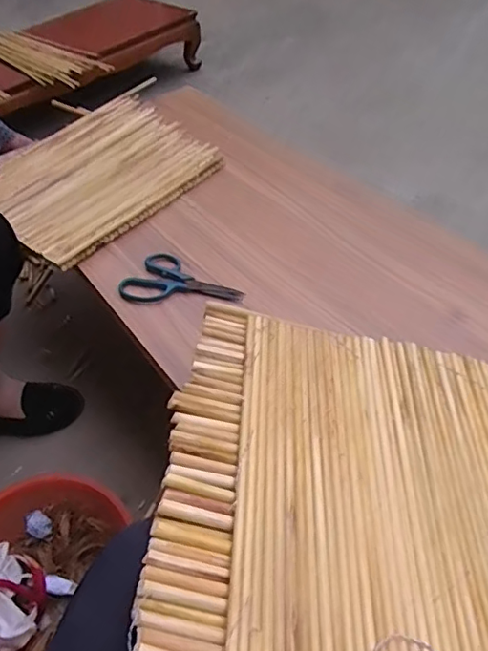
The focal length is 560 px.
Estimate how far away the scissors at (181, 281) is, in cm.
84.5
